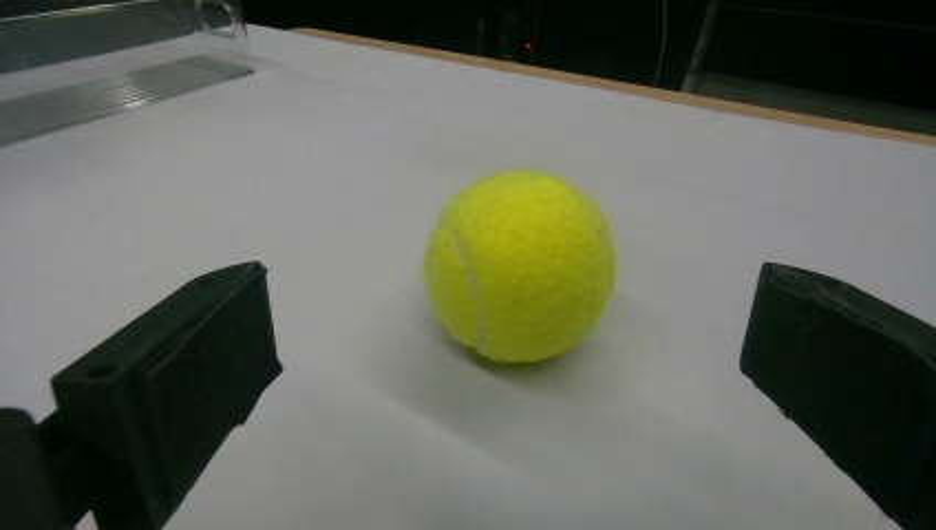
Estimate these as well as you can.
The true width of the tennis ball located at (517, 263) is 6.1cm.
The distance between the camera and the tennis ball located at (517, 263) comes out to 13.8cm.
